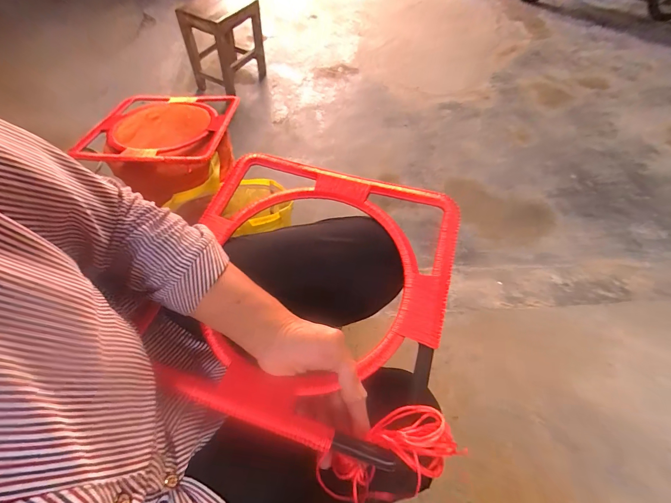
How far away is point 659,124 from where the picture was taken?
1362 mm

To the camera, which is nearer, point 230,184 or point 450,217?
point 450,217

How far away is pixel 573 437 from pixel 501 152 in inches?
41.28

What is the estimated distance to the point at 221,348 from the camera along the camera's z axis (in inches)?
13.12

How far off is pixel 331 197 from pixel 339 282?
0.402 feet

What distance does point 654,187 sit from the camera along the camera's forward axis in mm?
1191

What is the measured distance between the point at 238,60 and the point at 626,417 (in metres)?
1.940

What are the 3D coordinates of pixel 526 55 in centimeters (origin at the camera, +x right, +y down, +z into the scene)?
(106.7, -109.6, 166.8)

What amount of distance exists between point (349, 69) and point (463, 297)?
138.0 centimetres

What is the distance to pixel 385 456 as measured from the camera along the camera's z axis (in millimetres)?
282

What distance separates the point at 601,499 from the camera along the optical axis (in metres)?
0.623

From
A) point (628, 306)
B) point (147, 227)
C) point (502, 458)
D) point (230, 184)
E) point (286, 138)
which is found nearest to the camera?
point (147, 227)

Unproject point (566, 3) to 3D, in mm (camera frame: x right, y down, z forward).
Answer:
(1532, -1643, 1977)

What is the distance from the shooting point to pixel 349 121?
129.1cm

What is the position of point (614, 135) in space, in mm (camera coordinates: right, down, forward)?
(1243, -518, 1330)

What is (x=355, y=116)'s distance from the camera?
4.291 ft

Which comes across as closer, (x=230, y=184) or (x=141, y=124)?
(x=230, y=184)

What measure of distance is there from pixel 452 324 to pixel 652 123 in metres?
1.493

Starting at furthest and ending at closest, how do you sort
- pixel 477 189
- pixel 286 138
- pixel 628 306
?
pixel 286 138, pixel 477 189, pixel 628 306

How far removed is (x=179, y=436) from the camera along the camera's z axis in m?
0.290

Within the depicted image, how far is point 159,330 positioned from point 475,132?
1417 millimetres

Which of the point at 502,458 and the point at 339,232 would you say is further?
the point at 502,458

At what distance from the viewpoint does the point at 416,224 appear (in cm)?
100.7
